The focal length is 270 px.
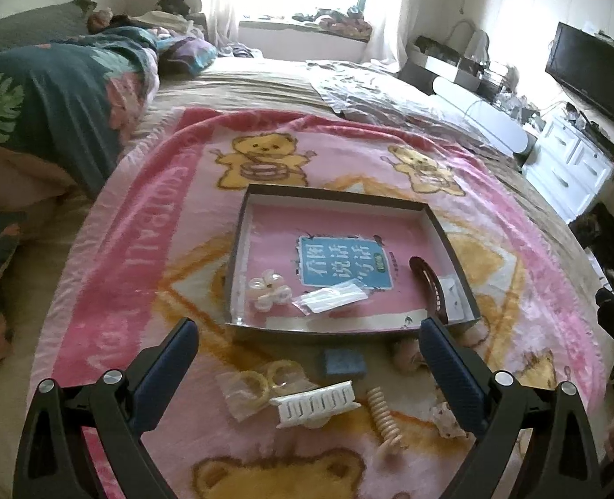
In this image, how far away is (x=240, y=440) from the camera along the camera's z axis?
19.5 cm

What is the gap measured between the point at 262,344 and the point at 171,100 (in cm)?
83.4

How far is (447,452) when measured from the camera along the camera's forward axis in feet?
0.640

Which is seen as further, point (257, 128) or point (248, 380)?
point (257, 128)

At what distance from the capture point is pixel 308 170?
503 millimetres

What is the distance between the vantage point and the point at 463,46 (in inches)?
81.43

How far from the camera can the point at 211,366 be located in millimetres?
243

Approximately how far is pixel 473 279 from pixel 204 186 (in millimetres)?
471

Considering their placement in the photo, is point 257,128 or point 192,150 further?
point 257,128

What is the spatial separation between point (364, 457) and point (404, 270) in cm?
25.2

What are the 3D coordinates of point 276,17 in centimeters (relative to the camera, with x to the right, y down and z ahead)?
(-29.9, -229.7, 195.2)

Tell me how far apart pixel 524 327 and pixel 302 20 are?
297.8 centimetres

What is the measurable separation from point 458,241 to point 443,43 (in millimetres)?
3070

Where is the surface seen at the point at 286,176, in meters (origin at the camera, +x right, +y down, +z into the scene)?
(-0.036, -0.131, 0.477)

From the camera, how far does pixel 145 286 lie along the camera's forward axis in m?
0.290

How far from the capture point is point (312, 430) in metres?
0.212

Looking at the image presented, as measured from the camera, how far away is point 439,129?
31.77 inches

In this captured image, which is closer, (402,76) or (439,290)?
(439,290)

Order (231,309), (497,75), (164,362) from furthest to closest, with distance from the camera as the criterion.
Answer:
(497,75)
(231,309)
(164,362)

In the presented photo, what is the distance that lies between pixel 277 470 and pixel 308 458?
0.031 meters

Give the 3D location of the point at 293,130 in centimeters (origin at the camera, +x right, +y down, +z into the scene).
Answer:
(-3.3, -28.1, 59.9)

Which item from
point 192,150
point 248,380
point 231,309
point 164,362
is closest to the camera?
point 164,362

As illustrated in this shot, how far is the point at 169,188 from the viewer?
0.406 meters
